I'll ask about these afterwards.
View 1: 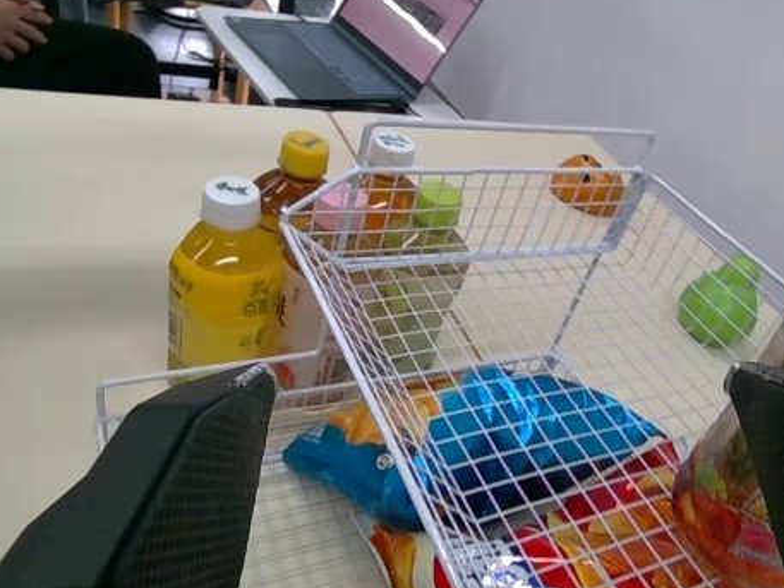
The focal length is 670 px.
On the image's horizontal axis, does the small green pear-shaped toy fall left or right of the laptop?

right

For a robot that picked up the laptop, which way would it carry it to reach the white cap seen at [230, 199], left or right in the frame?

left

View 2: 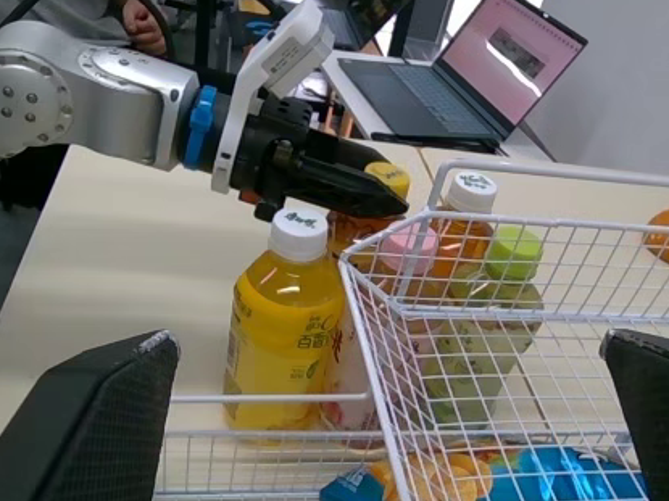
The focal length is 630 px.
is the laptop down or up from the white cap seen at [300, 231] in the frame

up

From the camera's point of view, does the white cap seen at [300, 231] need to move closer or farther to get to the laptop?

farther

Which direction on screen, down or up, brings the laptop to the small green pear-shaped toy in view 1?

down

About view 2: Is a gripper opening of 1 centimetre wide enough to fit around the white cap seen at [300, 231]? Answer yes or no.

no

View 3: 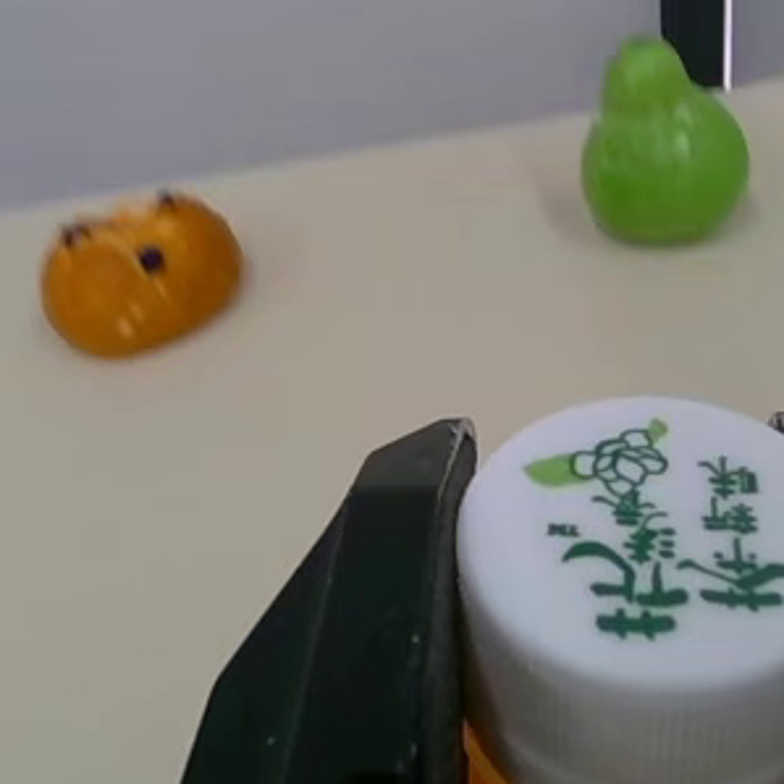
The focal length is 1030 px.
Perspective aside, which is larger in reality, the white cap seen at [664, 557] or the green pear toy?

the green pear toy

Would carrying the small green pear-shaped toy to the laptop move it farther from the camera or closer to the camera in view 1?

farther

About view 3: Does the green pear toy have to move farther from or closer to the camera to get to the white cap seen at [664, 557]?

closer

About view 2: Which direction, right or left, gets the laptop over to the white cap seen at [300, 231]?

left

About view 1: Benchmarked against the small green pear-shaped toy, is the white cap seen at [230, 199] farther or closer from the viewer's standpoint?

closer

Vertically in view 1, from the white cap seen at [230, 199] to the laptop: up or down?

up

